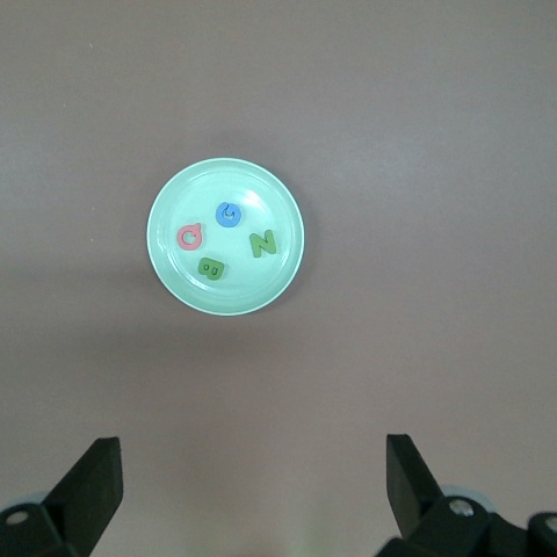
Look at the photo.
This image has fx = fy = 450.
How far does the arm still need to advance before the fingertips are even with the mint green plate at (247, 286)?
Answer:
Approx. 431 millimeters.
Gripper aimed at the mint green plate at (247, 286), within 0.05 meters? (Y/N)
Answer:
Y.
